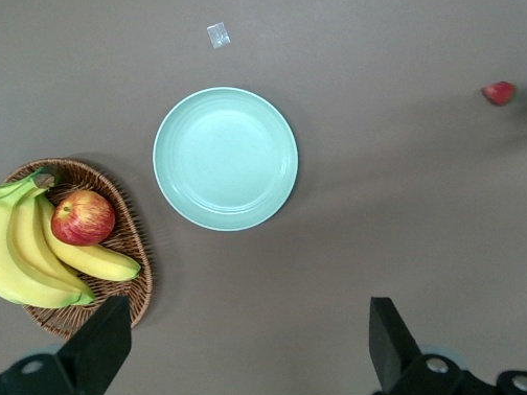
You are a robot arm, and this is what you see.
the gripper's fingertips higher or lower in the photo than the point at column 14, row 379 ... higher
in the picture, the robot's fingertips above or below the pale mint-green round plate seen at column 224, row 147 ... below
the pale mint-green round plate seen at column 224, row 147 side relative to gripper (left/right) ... left
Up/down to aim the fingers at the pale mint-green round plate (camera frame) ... up
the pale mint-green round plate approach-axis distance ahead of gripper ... 40.9 centimetres
